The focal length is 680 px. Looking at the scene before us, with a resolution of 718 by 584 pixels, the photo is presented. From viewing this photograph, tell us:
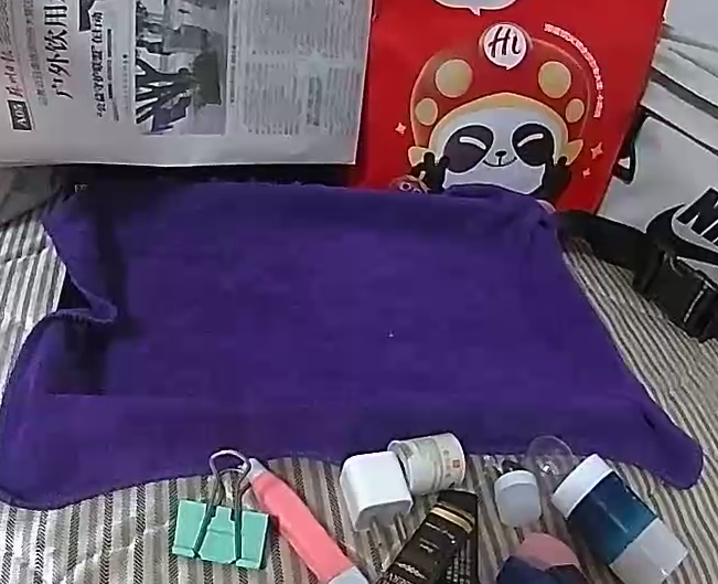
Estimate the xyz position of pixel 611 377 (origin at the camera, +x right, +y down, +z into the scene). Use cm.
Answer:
(15.6, 4.8, 39.4)

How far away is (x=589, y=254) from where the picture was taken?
0.565 metres

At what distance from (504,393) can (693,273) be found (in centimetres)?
21.7

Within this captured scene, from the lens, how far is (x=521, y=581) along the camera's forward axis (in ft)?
0.957

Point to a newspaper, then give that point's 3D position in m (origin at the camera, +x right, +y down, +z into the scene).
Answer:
(167,24), at (-0.117, -0.176, 0.405)

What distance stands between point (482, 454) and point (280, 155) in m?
0.241

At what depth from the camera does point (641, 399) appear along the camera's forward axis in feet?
1.220

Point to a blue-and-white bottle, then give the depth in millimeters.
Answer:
(624, 527), 306 millimeters

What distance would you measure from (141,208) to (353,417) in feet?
0.744

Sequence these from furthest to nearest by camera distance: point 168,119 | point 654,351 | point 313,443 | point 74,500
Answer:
point 654,351 → point 168,119 → point 313,443 → point 74,500

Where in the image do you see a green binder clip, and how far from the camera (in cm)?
(218, 532), 29.3 cm

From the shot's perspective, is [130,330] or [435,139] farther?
[435,139]

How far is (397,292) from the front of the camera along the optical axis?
1.517ft

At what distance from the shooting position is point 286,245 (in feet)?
1.567

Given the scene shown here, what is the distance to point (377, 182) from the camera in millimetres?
513

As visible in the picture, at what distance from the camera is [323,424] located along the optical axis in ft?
1.080

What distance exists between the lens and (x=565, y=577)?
0.102 m

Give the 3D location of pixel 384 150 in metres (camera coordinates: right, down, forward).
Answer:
(0.021, -0.105, 0.499)

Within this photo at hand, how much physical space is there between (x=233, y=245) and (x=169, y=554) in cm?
23.6

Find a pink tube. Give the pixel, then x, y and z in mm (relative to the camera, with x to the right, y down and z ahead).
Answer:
(304, 538), at (-23, 112, 296)

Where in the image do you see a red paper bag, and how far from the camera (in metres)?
(508, 52), 0.469 metres

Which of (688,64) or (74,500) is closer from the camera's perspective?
(74,500)

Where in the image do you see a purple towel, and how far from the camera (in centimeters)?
(332, 317), 42.8 centimeters
